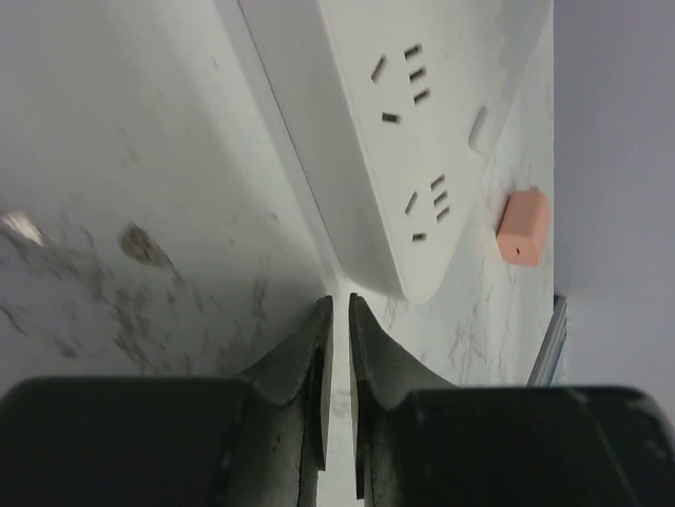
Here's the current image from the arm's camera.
The white power strip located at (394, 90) is the target; the vertical direction the small pink block located at (525, 221) needs to travel in the image is up.
The horizontal direction the small pink block located at (525, 221) must move in the image to reach the white power strip is left.
In terms of distance from the viewer, the white power strip is, compared with the small pink block located at (525, 221), closer.
